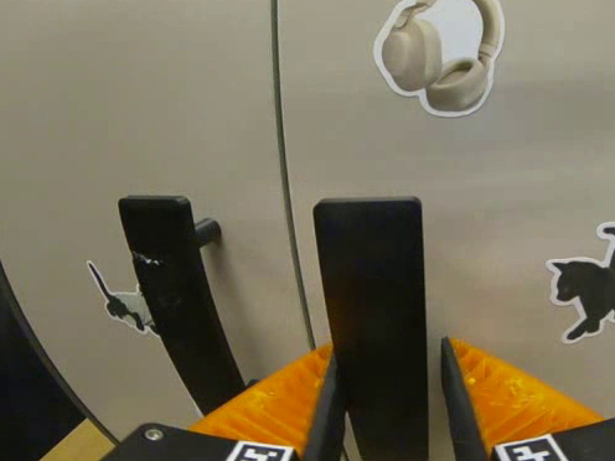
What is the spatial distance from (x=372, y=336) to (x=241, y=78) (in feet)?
0.39

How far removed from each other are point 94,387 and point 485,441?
291 mm

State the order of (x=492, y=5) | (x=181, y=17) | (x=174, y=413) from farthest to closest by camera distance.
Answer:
(x=174, y=413) > (x=181, y=17) > (x=492, y=5)

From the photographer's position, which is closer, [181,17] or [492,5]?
[492,5]

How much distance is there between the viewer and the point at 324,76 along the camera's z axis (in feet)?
0.46

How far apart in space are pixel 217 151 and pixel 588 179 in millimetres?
150

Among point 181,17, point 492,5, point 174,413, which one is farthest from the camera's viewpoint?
point 174,413

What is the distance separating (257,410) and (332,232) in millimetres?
64

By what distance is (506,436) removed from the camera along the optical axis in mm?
77

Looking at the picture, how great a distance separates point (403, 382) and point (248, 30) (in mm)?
161

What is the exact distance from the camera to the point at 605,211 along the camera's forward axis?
12.2 centimetres

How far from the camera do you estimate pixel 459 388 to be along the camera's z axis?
0.11 m

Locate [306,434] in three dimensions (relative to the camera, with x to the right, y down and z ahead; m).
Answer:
(-0.003, 0.061, 0.091)

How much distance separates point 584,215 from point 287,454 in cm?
13.6

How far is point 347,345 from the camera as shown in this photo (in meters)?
0.12

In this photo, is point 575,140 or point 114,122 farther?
point 114,122

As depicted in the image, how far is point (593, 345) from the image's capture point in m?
0.14

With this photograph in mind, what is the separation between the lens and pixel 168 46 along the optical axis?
0.15 m

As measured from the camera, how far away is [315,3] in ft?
0.43

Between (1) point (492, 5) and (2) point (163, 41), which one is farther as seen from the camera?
(2) point (163, 41)

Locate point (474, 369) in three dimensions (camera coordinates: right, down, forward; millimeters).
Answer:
(52, 55, 118)

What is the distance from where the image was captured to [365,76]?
0.13 meters

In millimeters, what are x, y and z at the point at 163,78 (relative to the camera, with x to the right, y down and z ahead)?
(-68, -73, 159)
